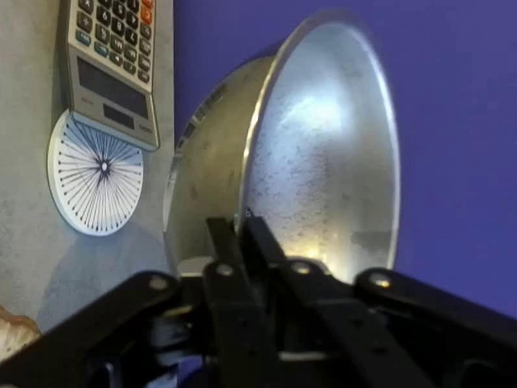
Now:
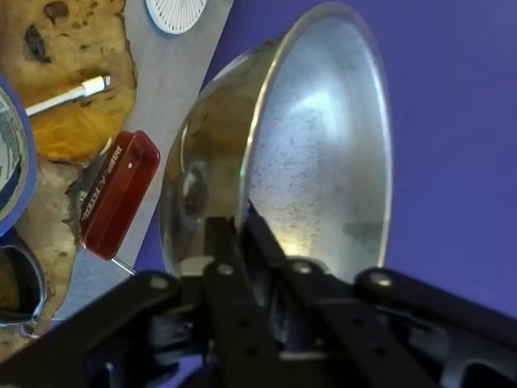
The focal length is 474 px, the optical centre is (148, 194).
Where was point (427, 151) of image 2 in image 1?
[445, 235]
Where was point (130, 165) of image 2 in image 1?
hidden
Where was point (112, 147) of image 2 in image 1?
hidden
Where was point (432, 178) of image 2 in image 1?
[461, 262]
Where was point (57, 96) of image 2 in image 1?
out of view
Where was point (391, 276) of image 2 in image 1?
on the gripper
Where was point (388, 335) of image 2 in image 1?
on the gripper
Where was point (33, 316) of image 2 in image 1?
out of view
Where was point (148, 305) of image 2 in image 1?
on the gripper
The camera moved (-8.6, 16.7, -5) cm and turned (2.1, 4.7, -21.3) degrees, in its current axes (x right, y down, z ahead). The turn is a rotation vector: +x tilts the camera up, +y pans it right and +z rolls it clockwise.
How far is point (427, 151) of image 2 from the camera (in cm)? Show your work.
In image 1: (445, 235)
Lens distortion: small
Without the rotation = (445, 235) rotated by (-2.1, -4.7, 21.3) degrees = (360, 345)
Shift in y = 345 - 151 = 194 px
Pixels from centre = 345 - 194 = 151 px
Depth = (focal length * move down - pixels from centre * move ahead) / shift = (474 * 16.7 - 151 * (-5)) / 194 = (7915.8 - (-755)) / 194 = 8670.8 / 194 = 44.7 cm
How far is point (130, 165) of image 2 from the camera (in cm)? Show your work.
In image 1: hidden, so can't triangulate
Estimated depth ≈ 41.6 cm
